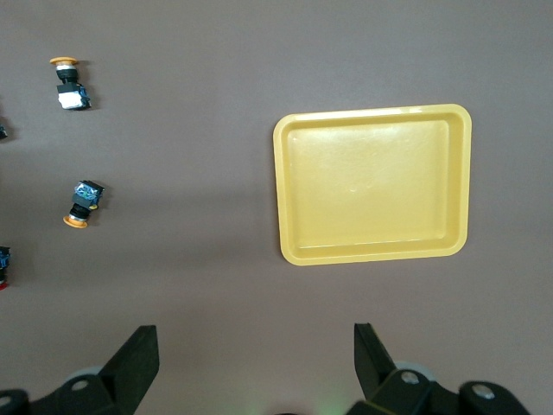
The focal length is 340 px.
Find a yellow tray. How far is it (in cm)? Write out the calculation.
Location: (373, 181)
Endpoints: (277, 191), (468, 178)
Apparent span = √((468 − 277)² + (191 − 178)²) = 191 px
Real span ≈ 32.9 cm
Distance = focal length × real span / apparent span = 340 × 32.9 / 191 = 58.6 cm
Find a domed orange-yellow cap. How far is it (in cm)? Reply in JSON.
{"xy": [75, 224], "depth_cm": 58.3}
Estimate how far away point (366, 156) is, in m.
0.59
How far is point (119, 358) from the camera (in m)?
0.12
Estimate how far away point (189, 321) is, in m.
0.65
